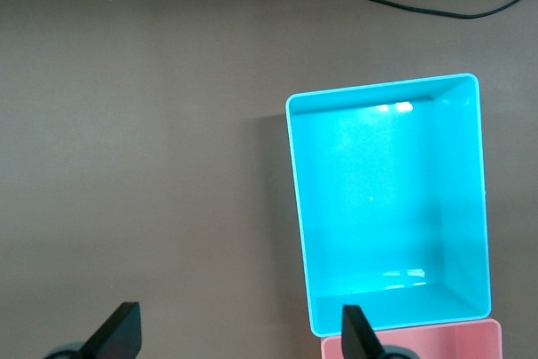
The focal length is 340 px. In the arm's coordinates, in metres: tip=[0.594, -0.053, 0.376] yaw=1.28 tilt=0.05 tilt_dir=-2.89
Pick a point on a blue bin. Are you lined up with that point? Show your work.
Blue bin: at (387, 161)
Going straight down, the gripper lands at: (264, 208)
Gap right in the image ≈ 0.190 m
Gap up in the image ≈ 0.071 m
Image right, in the arm's axes = (cos(yaw), sin(yaw)) = (cos(1.28), sin(1.28)) = (0.287, 0.958)
Image up, in the arm's axes = (-sin(yaw), cos(yaw)) = (-0.958, 0.287)
Move = gap right · image right + gap up · image up = 0.190 · (0.287, 0.958) + 0.071 · (-0.958, 0.287) = (-0.013, 0.202) m
Goal = tip + move = (0.594, -0.053) + (-0.013, 0.202) = (0.581, 0.149) m
Distance to move = √((-0.013)² + 0.202²) = 0.202 m
Lined up (within 0.02 m)? 0.202 ≥ 0.02, so no
